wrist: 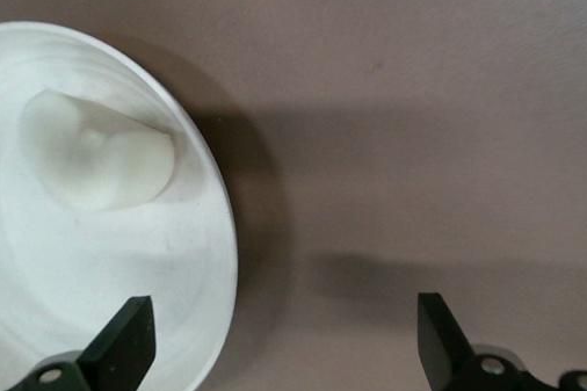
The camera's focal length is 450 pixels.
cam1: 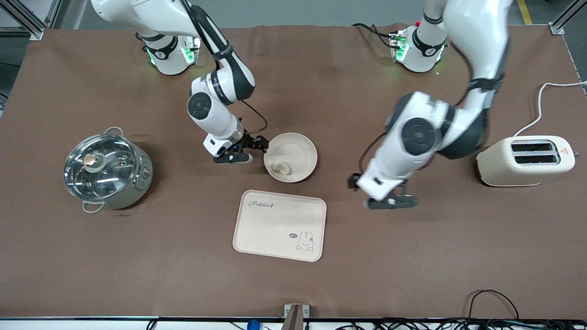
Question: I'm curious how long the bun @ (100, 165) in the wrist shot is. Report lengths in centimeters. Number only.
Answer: 7.0

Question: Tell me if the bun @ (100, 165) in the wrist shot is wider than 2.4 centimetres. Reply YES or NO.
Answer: YES

